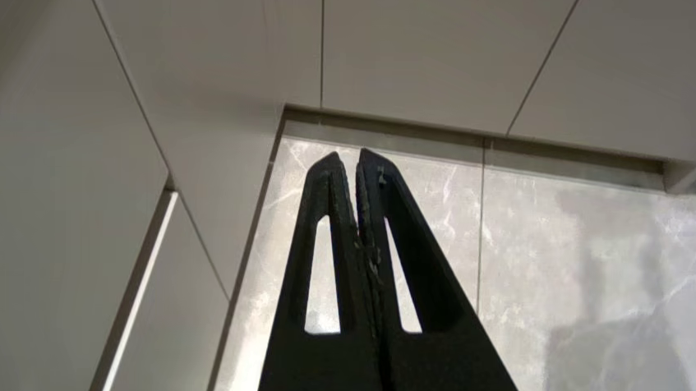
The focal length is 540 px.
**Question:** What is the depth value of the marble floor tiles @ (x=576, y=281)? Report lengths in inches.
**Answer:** approx. 36.9 in

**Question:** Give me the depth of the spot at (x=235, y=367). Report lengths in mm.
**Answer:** approx. 844 mm

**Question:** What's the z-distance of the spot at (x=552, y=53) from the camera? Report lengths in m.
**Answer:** approx. 0.762 m

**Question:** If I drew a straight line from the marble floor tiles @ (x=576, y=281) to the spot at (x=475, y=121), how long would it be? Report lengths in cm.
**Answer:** approx. 32.3 cm

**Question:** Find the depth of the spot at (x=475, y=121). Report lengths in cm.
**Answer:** approx. 91.4 cm

